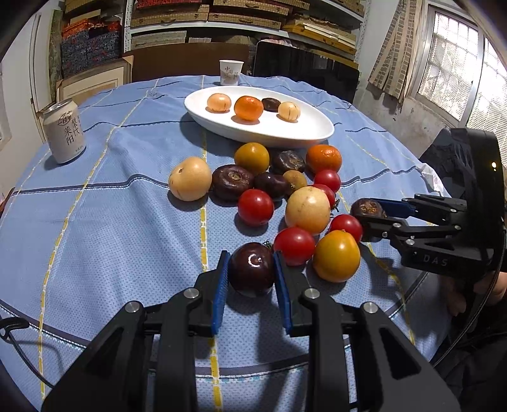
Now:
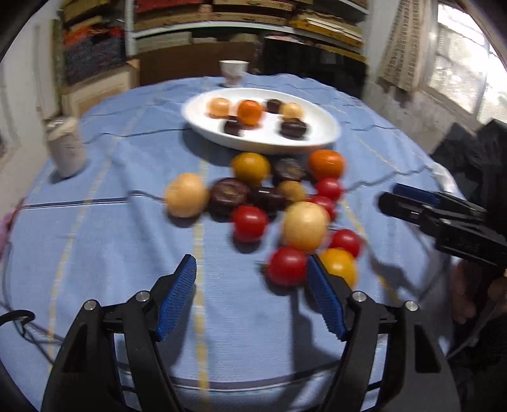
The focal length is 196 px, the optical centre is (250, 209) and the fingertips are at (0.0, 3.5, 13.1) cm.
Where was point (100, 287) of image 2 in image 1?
[97, 270]
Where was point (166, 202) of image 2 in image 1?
[169, 187]
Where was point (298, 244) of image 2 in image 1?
[305, 226]
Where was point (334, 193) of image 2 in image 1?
[332, 184]
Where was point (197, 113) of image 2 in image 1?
[198, 106]
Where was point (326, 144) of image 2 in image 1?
[323, 140]
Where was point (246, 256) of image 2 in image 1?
[253, 238]
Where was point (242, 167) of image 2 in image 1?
[247, 155]
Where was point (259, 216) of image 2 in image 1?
[266, 200]
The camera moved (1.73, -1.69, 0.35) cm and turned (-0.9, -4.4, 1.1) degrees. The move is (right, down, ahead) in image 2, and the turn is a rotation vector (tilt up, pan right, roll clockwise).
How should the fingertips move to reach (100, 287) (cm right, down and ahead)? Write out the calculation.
Match in image 1: (97, 270)
Lens distortion: too large to triangulate
Estimated depth ≈ 11.7 cm
Right of the camera ≈ -12.5 cm
Down from the camera ≈ 6.5 cm
Offset = (right, down, depth) - fingertips = (-12.5, 6.5, 11.7) - (0.0, 3.5, 13.1) = (-12.5, 3.0, -1.4) cm
Between the fingers? no
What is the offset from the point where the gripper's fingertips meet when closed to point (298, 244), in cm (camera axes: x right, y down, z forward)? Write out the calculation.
Match in image 1: (305, 226)
Lens distortion: small
With the camera's turn undone = (305, 226) rotated by (0.9, 4.4, -1.1) degrees = (322, 222)
Shift in x = 322 - 298 = 24 px
Pixels from centre = 322 - 250 = 72 px
Depth = (focal length * move right - pixels from centre * move ahead) / shift = (196 * 1.73 - 72 * 0.35) / 24 = (339.08 - 25.2) / 24 = 313.88 / 24 = 13.1 cm
Right of the camera ≈ 3.3 cm
Down from the camera ≈ 2.5 cm
Offset = (right, down, depth) - fingertips = (3.3, 2.5, 13.1) - (0.0, 3.5, 13.1) = (3.3, -1.0, 0.0) cm
Between the fingers? maybe
